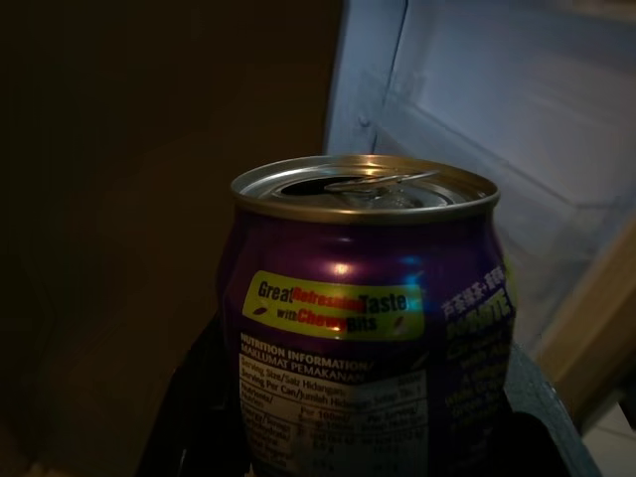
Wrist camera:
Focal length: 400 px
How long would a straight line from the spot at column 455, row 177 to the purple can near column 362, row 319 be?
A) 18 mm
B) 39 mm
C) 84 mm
B
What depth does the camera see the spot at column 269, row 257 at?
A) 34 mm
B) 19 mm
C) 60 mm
C
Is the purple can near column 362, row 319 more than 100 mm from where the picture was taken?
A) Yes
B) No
B
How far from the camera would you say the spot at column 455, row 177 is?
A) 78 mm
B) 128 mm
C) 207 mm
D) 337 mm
A
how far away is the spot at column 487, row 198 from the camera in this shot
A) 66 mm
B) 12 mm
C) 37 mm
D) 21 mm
A
